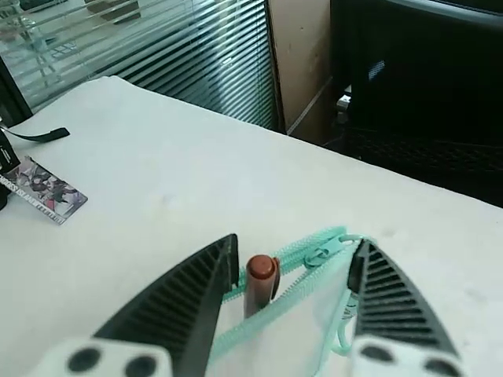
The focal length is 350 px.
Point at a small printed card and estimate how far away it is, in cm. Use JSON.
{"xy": [30, 181], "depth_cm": 46.6}
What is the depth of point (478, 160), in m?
0.686
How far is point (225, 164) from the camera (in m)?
0.550
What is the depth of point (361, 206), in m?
0.478
